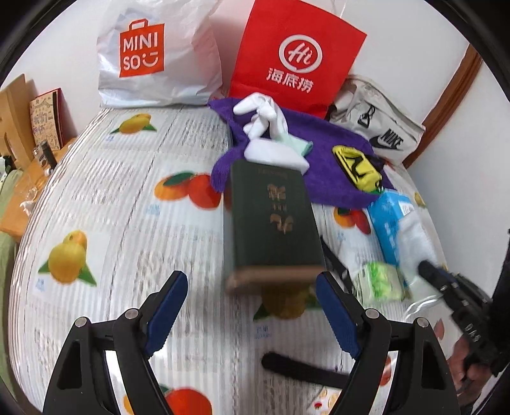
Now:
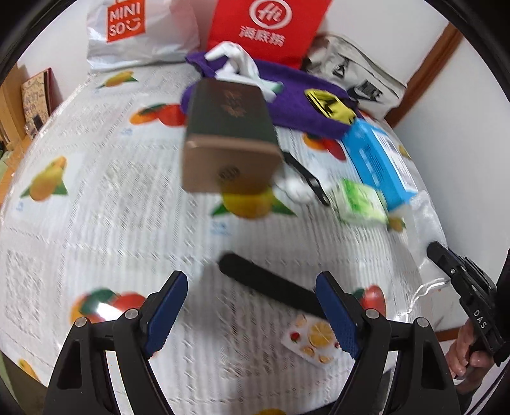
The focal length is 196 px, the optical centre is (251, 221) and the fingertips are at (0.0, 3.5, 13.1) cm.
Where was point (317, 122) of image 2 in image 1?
[349, 197]
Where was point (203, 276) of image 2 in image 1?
[248, 373]
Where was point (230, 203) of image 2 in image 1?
[269, 303]
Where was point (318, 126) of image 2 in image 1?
[349, 201]
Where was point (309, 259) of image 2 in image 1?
[334, 345]
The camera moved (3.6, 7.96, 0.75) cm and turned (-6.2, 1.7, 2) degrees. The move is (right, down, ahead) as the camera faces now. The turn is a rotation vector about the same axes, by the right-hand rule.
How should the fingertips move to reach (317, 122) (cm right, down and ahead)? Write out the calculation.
Same point in image 1: (349, 197)
Lens distortion: too large to triangulate
Depth ≈ 25.4 cm
Right of the camera ≈ 9.8 cm
Down from the camera ≈ -14.9 cm
Offset = (right, down, depth) − fingertips = (9.8, -14.9, 25.4) − (0.0, 3.5, 13.1) = (9.8, -18.4, 12.3) cm
Would closing now pinch that exact spot? no
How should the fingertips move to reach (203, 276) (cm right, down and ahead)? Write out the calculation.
Same point in image 1: (248, 373)
Lens distortion: too large to triangulate
Depth ≈ 14.9 cm
Right of the camera ≈ -3.9 cm
Down from the camera ≈ 4.4 cm
Offset = (right, down, depth) − fingertips = (-3.9, 4.4, 14.9) − (0.0, 3.5, 13.1) = (-3.9, 0.9, 1.8) cm
Would closing now pinch that exact spot? no
